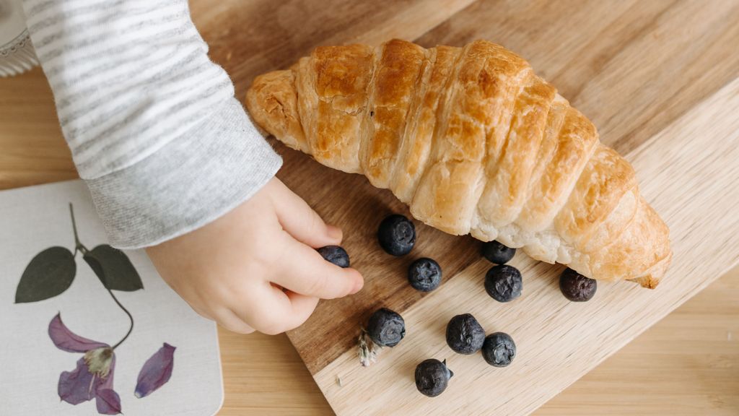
### What's the length of the vector from the croissant at pixel column 470, row 152 to pixel column 276, row 29, in cm? Roughly is fine.
About 12 cm

### What's the length of the vector from pixel column 288, row 89 to pixel column 552, row 150, in cm? Roughly is fine.
About 11 cm

### What is the depth value of the croissant, in cm? Roughly is fine.
About 28 cm

### Compute the depth of pixel column 552, row 150 in camera coordinates. Report lengths in cm. Roughly is fine.
About 29 cm

